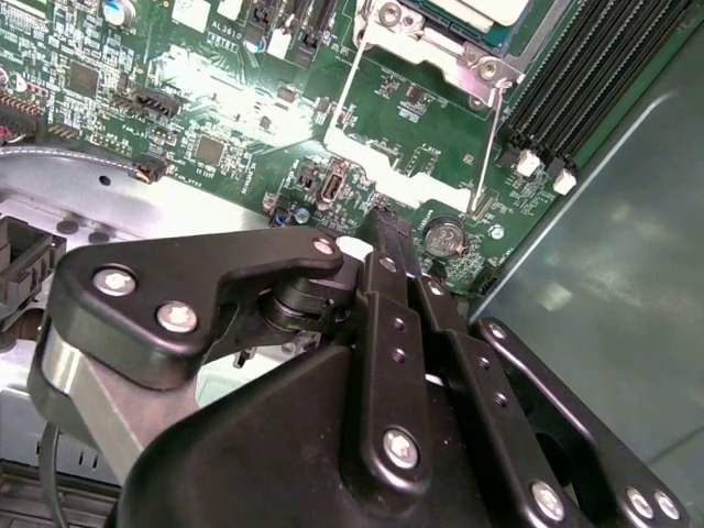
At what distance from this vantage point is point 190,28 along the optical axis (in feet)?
0.574

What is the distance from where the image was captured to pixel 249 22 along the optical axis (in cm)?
15.7

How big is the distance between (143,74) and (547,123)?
0.177 m

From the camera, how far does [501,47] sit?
172mm

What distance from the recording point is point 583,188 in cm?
20.5

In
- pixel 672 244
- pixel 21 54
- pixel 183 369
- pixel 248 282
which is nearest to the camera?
pixel 183 369

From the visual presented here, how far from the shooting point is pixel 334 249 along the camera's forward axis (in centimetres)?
11.8

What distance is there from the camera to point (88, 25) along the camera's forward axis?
0.174m

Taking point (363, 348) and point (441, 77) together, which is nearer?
point (363, 348)

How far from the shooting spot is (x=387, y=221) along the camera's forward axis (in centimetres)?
15.6

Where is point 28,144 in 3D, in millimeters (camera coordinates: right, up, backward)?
(-161, 58, -215)

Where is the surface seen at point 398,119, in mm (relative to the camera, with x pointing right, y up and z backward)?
(22, 63, -195)

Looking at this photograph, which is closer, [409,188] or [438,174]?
[409,188]

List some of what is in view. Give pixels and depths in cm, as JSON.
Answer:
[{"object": "silvery cpu cover", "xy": [435, 50], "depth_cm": 17.2}]

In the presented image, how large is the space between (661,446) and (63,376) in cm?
15.8

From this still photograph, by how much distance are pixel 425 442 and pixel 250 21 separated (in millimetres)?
154

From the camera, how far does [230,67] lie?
183 mm

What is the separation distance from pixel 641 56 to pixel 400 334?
17.0cm
